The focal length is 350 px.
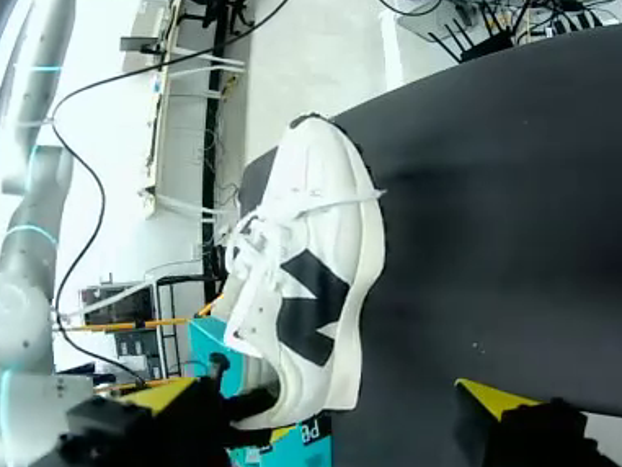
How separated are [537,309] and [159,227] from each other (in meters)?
3.249

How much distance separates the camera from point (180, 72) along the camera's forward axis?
279.5 centimetres

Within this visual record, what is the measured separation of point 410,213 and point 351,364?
0.755 ft

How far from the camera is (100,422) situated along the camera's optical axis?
6.3 cm

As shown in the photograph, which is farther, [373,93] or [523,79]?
[373,93]

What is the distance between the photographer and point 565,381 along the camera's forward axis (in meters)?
0.258

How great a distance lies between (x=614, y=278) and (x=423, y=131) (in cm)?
29.9

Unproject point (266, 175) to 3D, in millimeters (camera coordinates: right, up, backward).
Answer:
(-104, 138, -804)

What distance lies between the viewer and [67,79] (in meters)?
2.561

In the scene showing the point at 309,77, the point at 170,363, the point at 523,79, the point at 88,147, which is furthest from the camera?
the point at 170,363

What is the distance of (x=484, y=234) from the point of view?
0.356m

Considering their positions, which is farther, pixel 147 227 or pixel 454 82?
pixel 147 227

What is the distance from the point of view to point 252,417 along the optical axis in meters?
0.276

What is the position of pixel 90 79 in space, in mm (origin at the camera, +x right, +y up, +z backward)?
(-2229, 1617, -2710)

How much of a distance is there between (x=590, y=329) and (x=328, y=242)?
0.272 meters

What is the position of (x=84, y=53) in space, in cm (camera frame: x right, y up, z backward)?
(-237.2, 195.1, -265.6)

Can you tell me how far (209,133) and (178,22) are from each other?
50.62 inches

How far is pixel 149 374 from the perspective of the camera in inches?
102.14

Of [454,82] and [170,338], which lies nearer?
[454,82]

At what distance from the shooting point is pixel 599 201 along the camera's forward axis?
24.2cm

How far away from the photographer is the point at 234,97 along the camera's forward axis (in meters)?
3.103

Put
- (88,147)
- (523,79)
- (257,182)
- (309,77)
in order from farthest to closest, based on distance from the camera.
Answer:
(88,147)
(309,77)
(257,182)
(523,79)

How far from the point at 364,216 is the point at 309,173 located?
57mm
